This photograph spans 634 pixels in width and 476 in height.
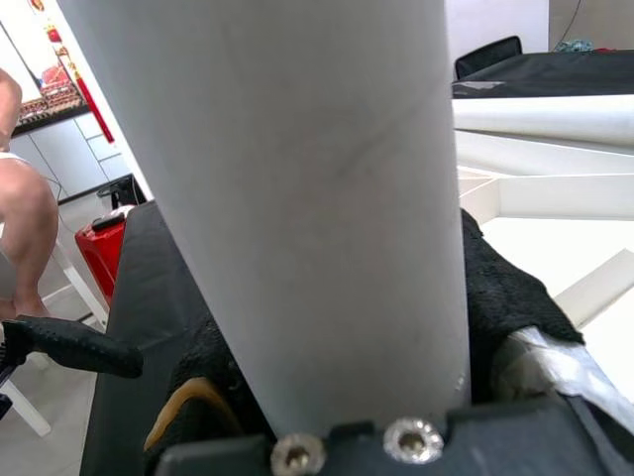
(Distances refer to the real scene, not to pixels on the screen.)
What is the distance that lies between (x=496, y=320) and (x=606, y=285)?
196 mm

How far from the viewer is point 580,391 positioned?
6.4 cm

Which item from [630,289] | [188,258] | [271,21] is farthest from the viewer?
[630,289]

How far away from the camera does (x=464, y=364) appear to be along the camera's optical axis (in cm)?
6.5

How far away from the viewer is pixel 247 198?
0.05 m

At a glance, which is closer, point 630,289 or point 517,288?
point 517,288

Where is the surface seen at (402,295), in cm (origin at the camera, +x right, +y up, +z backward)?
(1.3, -1.0, -6.3)

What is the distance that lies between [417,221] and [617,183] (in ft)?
1.06

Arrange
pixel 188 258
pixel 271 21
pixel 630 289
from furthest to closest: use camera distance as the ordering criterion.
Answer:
1. pixel 630 289
2. pixel 188 258
3. pixel 271 21

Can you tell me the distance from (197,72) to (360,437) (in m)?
0.06

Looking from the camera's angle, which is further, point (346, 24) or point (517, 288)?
point (517, 288)

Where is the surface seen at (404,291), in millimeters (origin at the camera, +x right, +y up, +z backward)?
(14, -9, -63)

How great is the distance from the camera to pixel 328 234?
0.06 metres

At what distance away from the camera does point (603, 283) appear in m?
0.21

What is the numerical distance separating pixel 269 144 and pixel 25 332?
0.25 metres

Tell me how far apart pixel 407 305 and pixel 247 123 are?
37 mm

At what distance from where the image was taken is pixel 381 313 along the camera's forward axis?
2.49 inches

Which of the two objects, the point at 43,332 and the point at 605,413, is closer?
the point at 605,413

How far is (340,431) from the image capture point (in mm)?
64

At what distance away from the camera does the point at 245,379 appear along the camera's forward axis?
0.220 feet

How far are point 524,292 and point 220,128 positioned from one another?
0.176 feet

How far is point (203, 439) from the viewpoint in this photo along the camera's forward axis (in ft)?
0.21

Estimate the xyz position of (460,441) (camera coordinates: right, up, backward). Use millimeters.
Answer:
(21, -31, -60)
